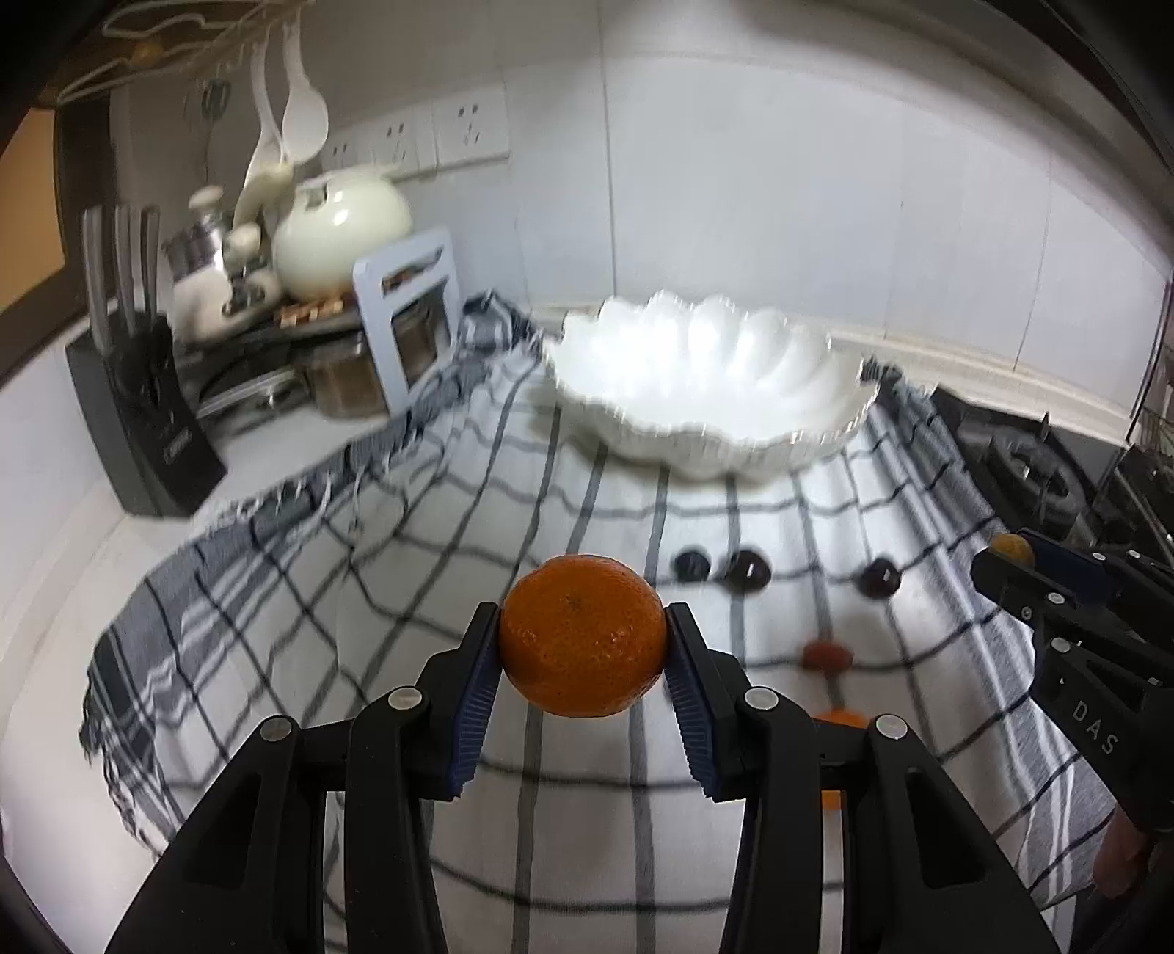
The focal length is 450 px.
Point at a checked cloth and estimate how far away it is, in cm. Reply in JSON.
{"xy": [366, 587], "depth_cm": 25.7}
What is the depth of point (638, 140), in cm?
35.8
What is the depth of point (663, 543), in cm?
28.3
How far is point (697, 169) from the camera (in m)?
0.370
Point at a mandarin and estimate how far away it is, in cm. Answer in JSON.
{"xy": [582, 635], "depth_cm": 9.7}
